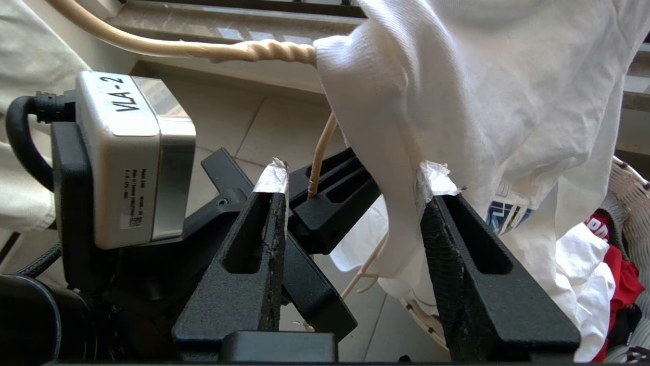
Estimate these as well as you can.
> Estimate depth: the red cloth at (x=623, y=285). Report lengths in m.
0.43m
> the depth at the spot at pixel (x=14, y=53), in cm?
50cm
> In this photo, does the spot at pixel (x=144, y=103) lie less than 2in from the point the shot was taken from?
No
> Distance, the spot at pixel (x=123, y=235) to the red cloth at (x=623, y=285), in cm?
56cm
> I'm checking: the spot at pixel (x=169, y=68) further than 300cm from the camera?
No
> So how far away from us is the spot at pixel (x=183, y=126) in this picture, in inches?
4in
